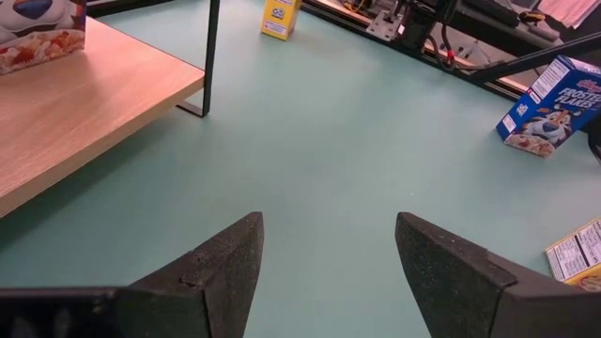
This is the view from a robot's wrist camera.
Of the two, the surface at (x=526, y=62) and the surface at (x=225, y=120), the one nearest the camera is the surface at (x=225, y=120).
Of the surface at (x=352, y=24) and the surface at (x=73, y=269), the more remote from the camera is the surface at (x=352, y=24).
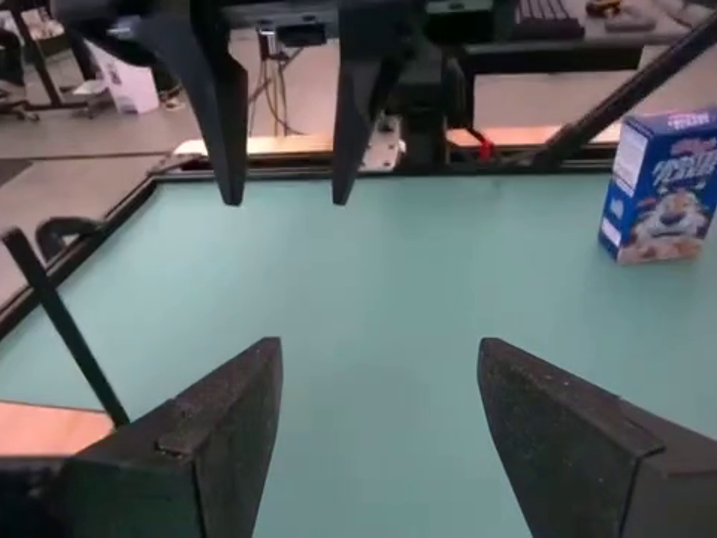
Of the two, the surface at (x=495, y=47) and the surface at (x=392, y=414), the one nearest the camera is the surface at (x=392, y=414).
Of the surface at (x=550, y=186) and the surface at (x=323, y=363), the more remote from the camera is the surface at (x=550, y=186).
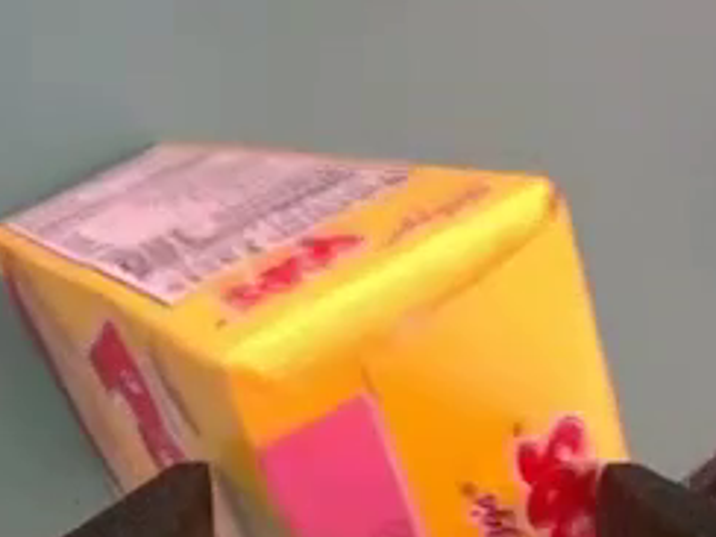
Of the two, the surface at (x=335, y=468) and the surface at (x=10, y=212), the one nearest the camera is the surface at (x=335, y=468).
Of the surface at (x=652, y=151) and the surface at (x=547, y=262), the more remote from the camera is the surface at (x=652, y=151).
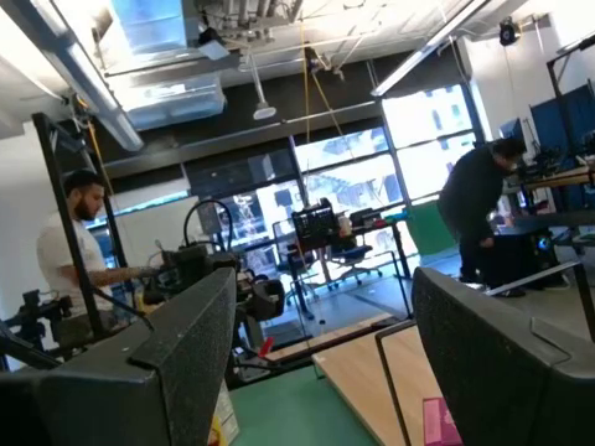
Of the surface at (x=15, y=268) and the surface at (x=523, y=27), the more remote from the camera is the surface at (x=523, y=27).
